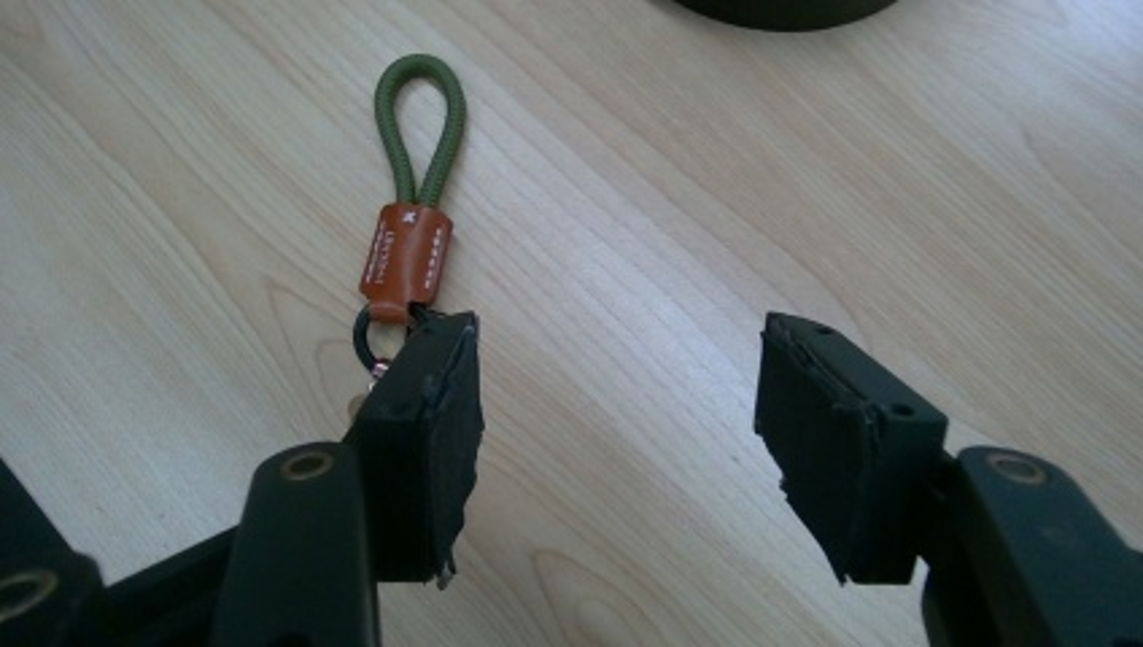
Please estimate the real-world length of the orange leather tag, taking its longest visible dimension. Reply in plain English.
My estimate is 1.5 inches.
Could a parallel gripper set to 0.4 inches close around the orange leather tag?
no
How far into the scene is the orange leather tag, counting from the camera? Reply in plain English.
Its depth is about 7.5 inches.
